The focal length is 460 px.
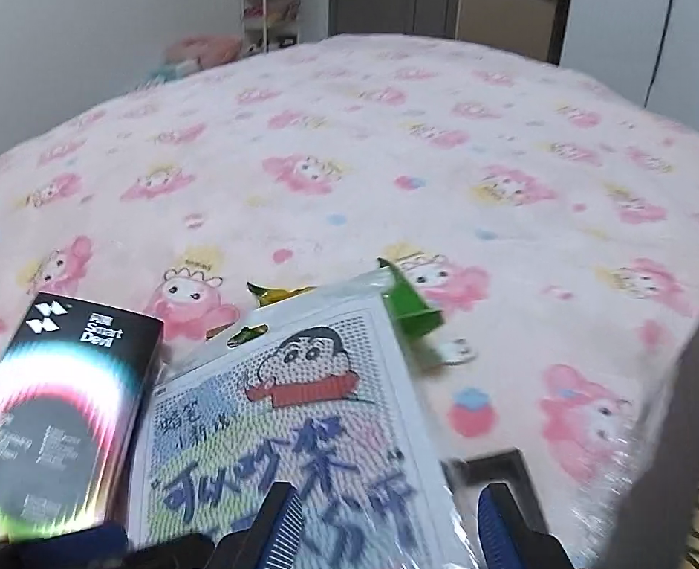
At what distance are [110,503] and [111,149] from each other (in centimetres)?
54.7

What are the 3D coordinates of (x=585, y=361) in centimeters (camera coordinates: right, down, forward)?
(16.8, 5.0, 29.3)

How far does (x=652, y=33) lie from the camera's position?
1.313 meters

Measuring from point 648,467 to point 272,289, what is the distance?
0.272m

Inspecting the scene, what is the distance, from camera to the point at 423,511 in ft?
0.518

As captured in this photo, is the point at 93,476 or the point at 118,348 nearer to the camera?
the point at 93,476

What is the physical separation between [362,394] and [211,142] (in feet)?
1.582

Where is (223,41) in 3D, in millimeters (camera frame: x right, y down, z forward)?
(-622, -1215, 1970)

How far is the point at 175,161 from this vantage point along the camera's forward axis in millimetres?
537

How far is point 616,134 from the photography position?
2.259 ft

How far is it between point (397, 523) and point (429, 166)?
445mm

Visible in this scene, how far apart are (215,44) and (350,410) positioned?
7.273 feet

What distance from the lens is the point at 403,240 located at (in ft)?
1.335

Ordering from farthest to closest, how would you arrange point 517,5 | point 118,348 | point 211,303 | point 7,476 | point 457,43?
point 517,5 > point 457,43 > point 211,303 > point 118,348 > point 7,476

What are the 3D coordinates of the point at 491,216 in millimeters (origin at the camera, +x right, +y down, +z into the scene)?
(141, -72, 446)

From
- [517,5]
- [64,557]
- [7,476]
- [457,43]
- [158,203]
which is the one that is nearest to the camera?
[64,557]

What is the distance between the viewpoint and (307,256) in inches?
15.16

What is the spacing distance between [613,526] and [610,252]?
294 mm

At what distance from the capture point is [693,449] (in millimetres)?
144

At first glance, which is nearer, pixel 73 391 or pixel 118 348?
pixel 73 391

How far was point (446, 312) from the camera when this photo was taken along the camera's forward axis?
13.03 inches

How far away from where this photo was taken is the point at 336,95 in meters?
0.753
